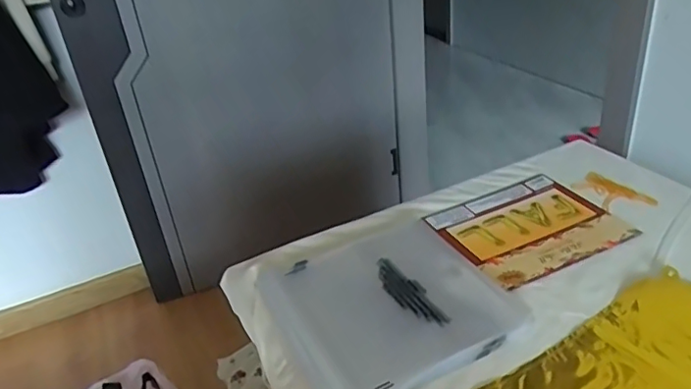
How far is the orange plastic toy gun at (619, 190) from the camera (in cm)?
73.0
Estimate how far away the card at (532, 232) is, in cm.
68.1
